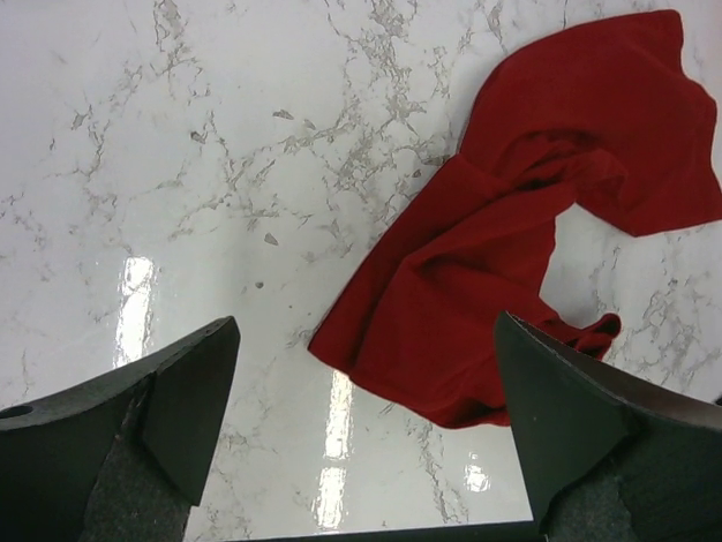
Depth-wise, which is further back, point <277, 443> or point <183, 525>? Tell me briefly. Point <277, 443> is further.
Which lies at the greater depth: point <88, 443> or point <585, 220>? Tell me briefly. Point <585, 220> is further away.
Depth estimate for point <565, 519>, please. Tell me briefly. The camera is 3.8in from point <565, 519>.
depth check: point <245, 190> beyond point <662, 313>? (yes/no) No
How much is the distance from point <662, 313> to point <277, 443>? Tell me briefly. It comes to 15.2in.
